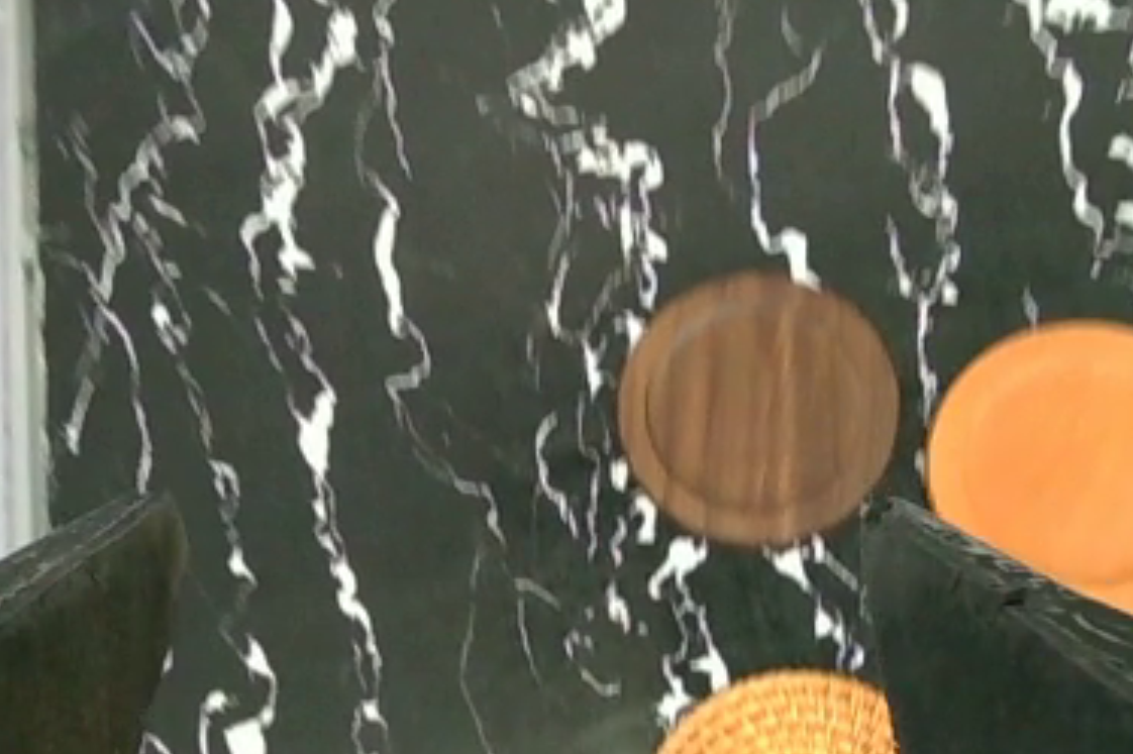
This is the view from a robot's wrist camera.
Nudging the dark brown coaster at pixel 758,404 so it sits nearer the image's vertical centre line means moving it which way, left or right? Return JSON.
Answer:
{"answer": "left"}
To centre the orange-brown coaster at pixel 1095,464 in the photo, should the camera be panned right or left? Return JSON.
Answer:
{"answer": "right"}
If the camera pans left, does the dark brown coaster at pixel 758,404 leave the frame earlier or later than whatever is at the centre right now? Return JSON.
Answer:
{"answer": "earlier"}
